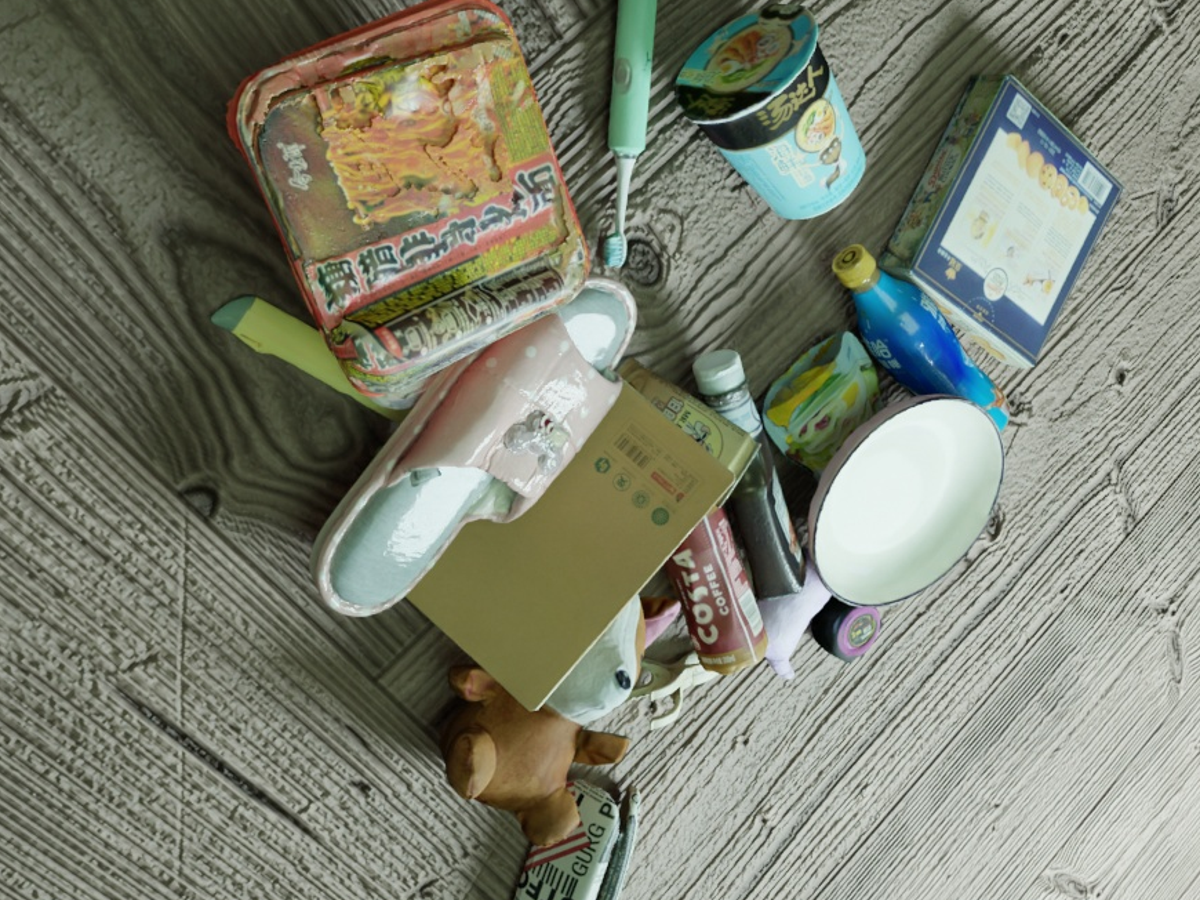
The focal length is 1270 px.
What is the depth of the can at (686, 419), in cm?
89.2
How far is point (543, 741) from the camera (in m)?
0.830
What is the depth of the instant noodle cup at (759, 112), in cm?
88.8
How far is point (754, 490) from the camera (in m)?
0.939
